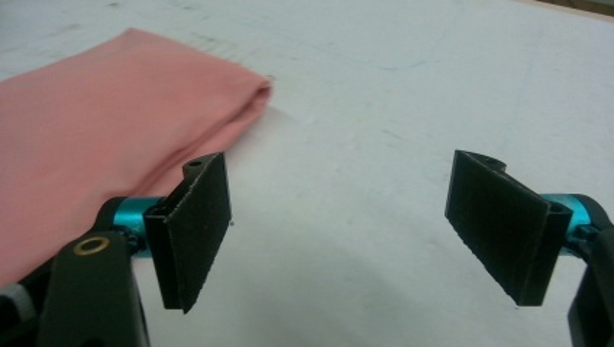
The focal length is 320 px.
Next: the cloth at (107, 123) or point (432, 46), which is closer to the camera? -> It's the cloth at (107, 123).
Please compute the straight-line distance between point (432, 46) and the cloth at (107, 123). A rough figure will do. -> I get 25cm.
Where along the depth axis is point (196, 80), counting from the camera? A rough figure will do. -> Roughly 18cm.
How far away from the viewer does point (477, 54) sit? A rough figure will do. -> 26cm from the camera.
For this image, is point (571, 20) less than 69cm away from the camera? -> yes
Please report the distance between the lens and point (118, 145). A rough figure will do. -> 15cm from the camera.
